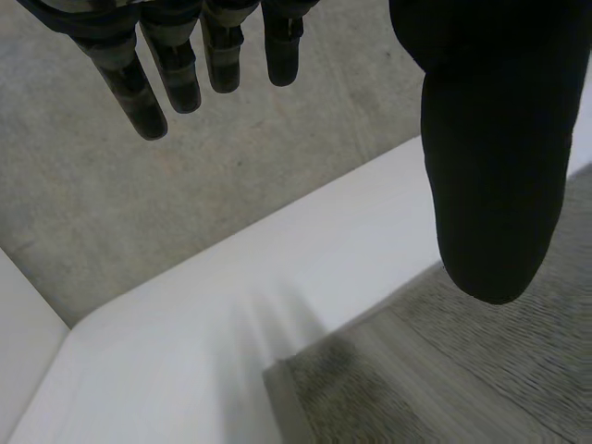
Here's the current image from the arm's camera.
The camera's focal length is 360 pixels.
depth of point x=273, y=263
(in cm) Tell me briefly. About 44.2 centimeters from the camera.
Quick sanity check: point x=78, y=404 more than 86 centimeters out from the camera? Write 1 for yes and 0 for no. 0
What distance is point x=98, y=324 from the camera at in cm? Tell me briefly. Its depth is about 51.4 centimeters.
Estimate how far from the lens point x=388, y=213 is. (in cm) Tell me briefly. Its depth is about 43.0 centimeters.
Distance of point x=62, y=100 relative to point x=273, y=263 in cm? Tell me briefly. Best guess: 37.0 centimeters.
Point x=388, y=213 is how far from point x=78, y=404 in cm? Tell me briefly. ~37.9 centimeters
Is it the case that point x=34, y=400 is closer to the camera than point x=62, y=100? Write 1 for yes and 0 for no. 1
